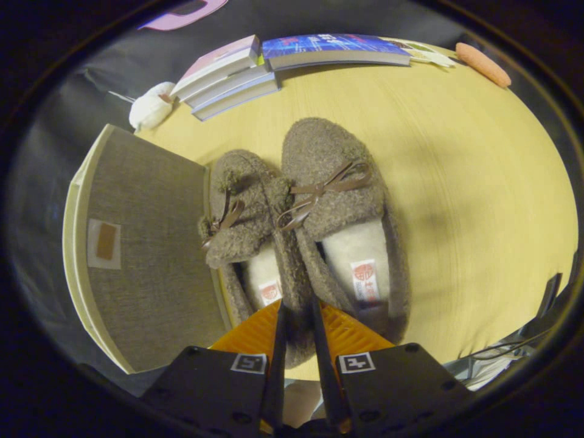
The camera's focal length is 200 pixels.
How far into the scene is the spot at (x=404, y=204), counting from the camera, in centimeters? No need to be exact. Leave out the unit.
18

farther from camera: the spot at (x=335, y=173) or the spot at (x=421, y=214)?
spot at (x=421, y=214)

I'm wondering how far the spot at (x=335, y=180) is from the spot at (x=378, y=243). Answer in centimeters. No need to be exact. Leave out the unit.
6

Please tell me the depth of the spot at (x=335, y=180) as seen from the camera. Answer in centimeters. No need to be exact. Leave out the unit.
12

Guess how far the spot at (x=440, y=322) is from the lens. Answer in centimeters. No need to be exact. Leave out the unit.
15

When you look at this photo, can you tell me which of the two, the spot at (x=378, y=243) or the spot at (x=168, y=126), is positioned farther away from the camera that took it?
spot at (x=168, y=126)

